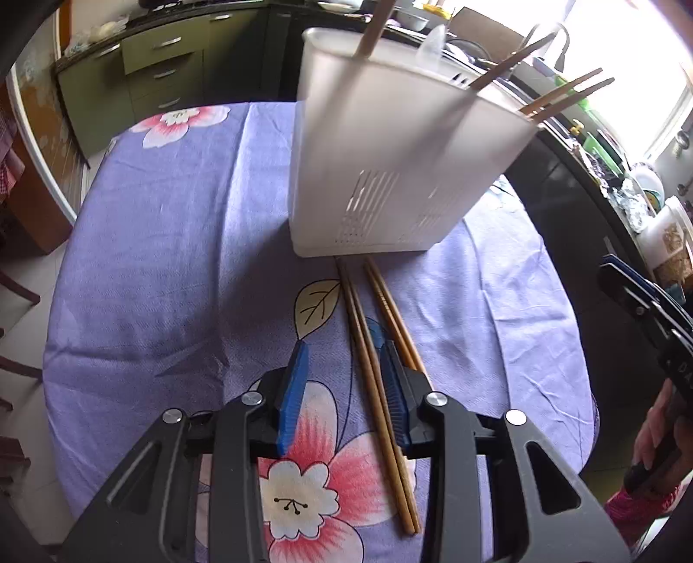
How much more distant than the point at 441,271 is the point at 545,275? -> 45 millimetres
How much more distant than the point at 338,164 is the point at 286,244? -> 87 millimetres
How much more distant than the point at 341,73 is the point at 324,151? -> 38 millimetres
What distance separates the point at 286,244 from the point at 341,73? -> 150 millimetres
What's the range from the camera to the point at 175,129? -> 253 millimetres
Estimate, in the real 3D scene, the distance from the point at 175,129 to the point at 441,271. -> 366 millimetres
